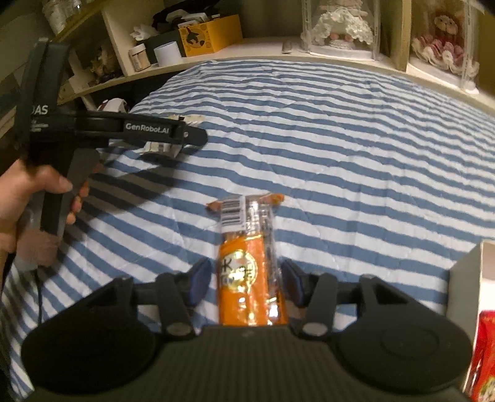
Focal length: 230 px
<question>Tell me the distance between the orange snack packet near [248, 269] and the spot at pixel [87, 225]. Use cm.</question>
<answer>About 21.9 cm.</answer>
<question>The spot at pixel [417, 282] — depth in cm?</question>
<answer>15.6 cm from the camera.</answer>
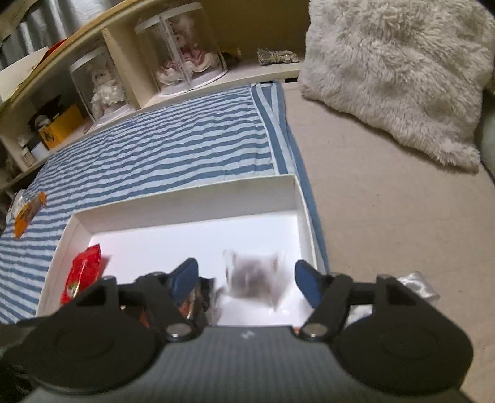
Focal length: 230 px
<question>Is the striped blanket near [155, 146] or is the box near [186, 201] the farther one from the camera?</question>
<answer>My answer is the striped blanket.</answer>
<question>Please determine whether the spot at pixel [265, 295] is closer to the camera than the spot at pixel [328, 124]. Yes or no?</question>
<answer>Yes.</answer>
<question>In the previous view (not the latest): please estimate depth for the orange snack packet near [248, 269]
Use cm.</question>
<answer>Around 12.6 cm.</answer>
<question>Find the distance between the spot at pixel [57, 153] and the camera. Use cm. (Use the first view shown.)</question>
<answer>Looks like 14.0 cm.</answer>
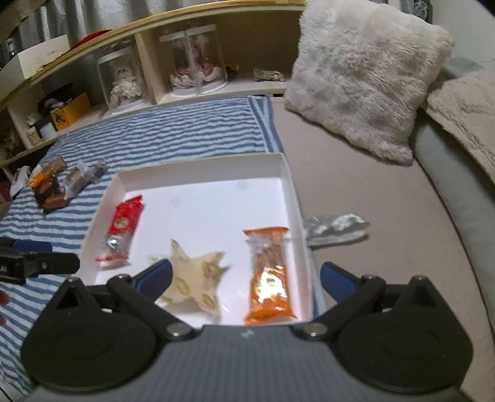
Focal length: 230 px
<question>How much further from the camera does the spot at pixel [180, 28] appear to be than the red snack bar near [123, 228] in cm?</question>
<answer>Something like 16.4 cm.</answer>
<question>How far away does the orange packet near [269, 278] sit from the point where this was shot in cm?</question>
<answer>I'd say 26.6 cm.</answer>
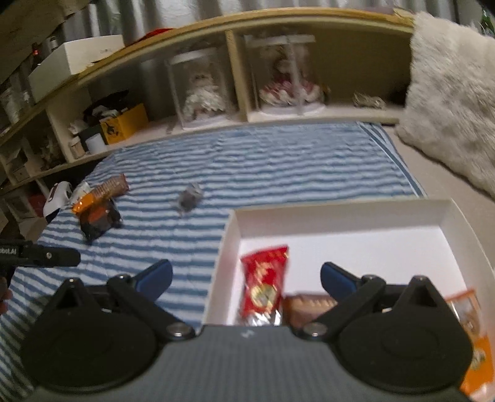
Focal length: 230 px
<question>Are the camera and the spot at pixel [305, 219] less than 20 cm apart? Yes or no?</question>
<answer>No.</answer>
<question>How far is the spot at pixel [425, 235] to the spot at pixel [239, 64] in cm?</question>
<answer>Around 52.8 cm.</answer>
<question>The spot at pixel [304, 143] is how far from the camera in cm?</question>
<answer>46.2 cm.</answer>
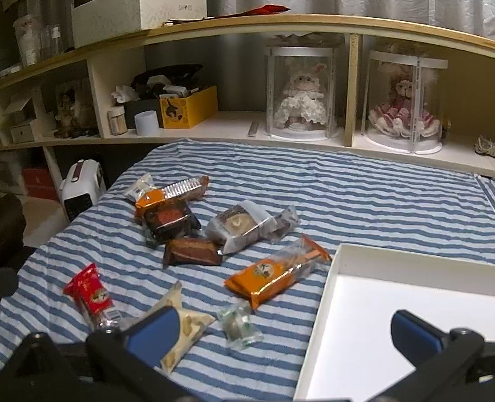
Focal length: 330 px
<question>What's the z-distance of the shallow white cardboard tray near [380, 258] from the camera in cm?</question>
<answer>It's about 39.4 cm away.</answer>
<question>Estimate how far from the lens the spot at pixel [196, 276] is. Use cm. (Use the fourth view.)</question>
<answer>28.4 cm or so.</answer>
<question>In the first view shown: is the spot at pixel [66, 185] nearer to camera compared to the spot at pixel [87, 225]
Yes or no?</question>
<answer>Yes.</answer>
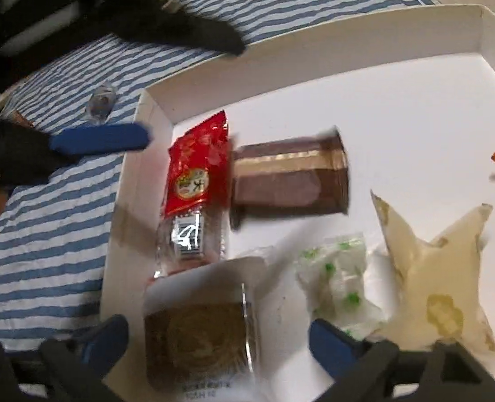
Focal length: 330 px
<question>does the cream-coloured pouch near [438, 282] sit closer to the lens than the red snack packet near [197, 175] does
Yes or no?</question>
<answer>Yes.</answer>
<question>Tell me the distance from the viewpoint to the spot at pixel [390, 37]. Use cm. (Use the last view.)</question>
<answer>The spot at pixel [390, 37] sits about 26.2 cm away.</answer>
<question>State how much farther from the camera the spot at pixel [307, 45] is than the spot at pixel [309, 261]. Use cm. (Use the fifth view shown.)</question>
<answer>Estimated 23.3 cm.</answer>
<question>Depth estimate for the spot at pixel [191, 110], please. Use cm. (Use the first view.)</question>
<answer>The depth is 32.1 cm.</answer>
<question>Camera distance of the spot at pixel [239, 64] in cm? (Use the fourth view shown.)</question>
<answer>I'd estimate 47.9 cm.</answer>
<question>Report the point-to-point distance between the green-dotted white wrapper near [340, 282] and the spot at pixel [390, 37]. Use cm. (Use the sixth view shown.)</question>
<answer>That's roughly 22.8 cm.</answer>
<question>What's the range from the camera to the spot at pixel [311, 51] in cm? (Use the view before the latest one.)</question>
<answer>Around 64.4 cm.</answer>
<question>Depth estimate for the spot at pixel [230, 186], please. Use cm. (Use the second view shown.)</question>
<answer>Its depth is about 23.5 cm.</answer>
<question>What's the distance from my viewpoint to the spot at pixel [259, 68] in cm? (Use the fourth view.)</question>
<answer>It's about 56.0 cm away.</answer>
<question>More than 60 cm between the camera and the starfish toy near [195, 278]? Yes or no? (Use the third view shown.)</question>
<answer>No.</answer>
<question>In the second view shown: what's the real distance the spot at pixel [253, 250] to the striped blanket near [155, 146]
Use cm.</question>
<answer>Roughly 28.6 cm in a straight line.</answer>
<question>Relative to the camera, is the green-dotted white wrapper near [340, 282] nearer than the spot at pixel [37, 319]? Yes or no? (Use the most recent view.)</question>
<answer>Yes.</answer>
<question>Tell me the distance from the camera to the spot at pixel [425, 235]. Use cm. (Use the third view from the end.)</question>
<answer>That's 26.0 cm.</answer>
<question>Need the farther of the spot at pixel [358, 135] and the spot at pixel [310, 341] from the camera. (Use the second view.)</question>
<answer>The spot at pixel [358, 135] is farther.</answer>
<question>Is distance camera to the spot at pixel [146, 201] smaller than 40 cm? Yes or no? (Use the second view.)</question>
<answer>Yes.</answer>
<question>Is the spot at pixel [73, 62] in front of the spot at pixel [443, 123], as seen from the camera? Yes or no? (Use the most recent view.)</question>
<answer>No.</answer>
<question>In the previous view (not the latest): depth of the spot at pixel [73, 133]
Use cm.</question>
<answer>Looks like 99.4 cm.</answer>
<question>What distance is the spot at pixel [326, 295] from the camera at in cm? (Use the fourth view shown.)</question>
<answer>Somewhere near 22.4 cm.</answer>
